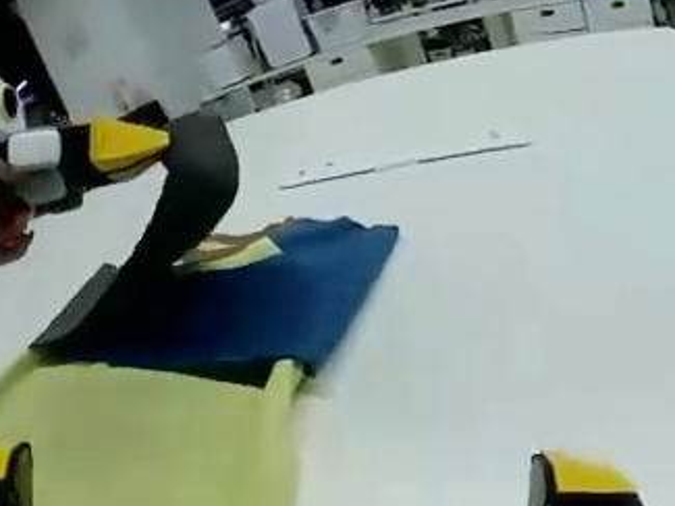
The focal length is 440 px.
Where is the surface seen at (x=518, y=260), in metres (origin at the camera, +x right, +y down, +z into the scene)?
(0.115, 0.005, 0.261)

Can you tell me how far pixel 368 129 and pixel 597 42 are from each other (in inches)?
21.24

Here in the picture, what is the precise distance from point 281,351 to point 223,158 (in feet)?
0.384

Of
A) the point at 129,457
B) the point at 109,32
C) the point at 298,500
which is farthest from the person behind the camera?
the point at 109,32

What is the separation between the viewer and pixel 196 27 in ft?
9.044

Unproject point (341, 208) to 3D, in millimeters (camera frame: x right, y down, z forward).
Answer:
(4, -42, 412)

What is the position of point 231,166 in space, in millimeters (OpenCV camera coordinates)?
(-62, -51, 251)

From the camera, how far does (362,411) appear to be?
203mm

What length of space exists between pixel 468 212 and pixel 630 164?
0.503 feet

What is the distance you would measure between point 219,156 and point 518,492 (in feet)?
0.754

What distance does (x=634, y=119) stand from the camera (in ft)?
1.204

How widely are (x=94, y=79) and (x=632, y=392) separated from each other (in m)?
3.210

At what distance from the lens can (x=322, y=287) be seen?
0.956ft

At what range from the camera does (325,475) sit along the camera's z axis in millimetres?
177

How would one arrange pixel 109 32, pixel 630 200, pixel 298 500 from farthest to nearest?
pixel 109 32, pixel 630 200, pixel 298 500

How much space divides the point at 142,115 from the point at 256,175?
2.235 meters

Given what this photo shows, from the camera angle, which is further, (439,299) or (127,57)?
(127,57)

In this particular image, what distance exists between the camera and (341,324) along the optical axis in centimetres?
25.5

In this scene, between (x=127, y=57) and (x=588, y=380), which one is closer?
(x=588, y=380)

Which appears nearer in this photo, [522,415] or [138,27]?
[522,415]

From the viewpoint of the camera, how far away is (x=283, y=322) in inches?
10.52

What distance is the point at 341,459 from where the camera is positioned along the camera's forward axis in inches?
7.17

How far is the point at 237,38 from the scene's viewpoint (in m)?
2.352
